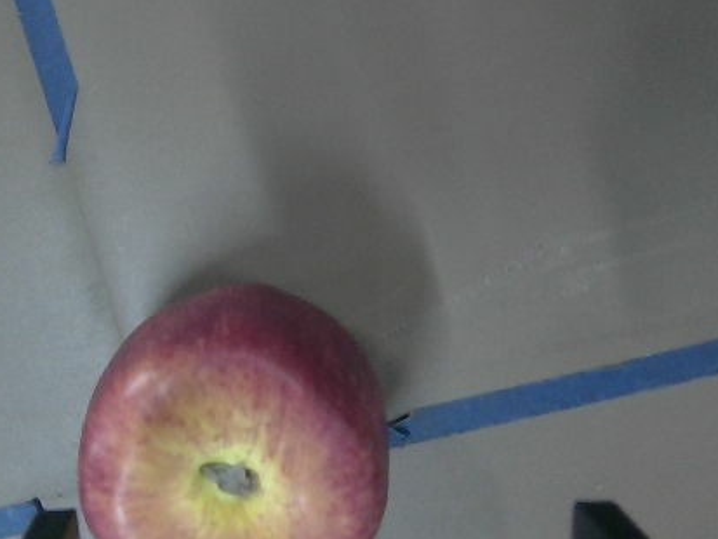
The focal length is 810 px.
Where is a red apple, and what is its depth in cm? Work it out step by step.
Pixel: (235, 445)
Edges: (80, 453), (386, 453)
Apparent span = 386 − 80 = 306 px
True span ≈ 6.8 cm
Distance = focal length × true span / apparent span = 810 × 6.8 / 306 = 18.0 cm
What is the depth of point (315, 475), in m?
0.168
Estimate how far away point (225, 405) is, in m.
0.168
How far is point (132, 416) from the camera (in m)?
0.171
